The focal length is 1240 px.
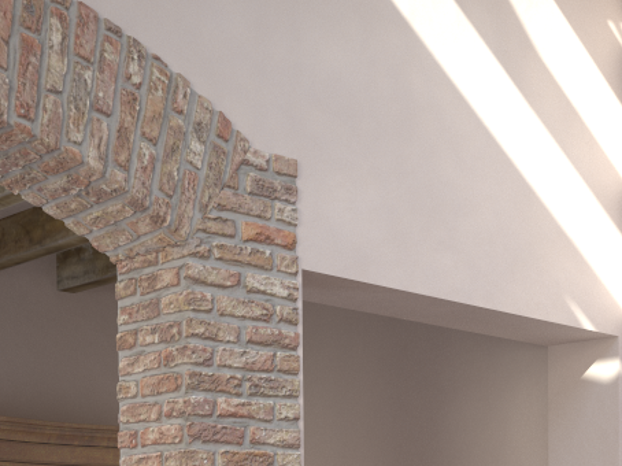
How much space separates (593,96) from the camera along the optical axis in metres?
5.45

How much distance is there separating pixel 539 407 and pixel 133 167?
260 cm

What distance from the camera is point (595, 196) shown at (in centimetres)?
536

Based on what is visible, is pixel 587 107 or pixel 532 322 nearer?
pixel 532 322

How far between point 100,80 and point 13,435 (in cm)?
293

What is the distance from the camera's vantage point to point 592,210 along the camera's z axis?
5328 millimetres

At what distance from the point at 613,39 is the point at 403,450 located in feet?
7.11

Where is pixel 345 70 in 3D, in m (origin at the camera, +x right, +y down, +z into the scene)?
(0.13, -0.52, 4.48)

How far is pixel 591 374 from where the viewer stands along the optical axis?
5396 millimetres

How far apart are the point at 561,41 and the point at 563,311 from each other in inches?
42.6

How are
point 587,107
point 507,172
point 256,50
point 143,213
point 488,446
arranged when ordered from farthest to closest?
point 488,446, point 587,107, point 507,172, point 256,50, point 143,213

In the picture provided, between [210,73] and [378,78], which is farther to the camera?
[378,78]

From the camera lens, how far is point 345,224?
4.35m

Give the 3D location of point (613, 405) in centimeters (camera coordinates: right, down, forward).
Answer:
(129, 70, 528)

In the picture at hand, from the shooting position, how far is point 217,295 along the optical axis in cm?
392

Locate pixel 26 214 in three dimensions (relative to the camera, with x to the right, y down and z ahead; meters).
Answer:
(-1.29, -0.05, 6.15)

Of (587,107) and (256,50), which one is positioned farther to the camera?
(587,107)

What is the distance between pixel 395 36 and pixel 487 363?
6.19 ft

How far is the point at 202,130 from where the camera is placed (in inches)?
158

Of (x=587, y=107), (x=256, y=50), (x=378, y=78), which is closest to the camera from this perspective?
(x=256, y=50)

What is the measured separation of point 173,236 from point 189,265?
96mm

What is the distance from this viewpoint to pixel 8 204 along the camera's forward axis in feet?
17.5

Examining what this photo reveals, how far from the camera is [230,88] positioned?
413 cm
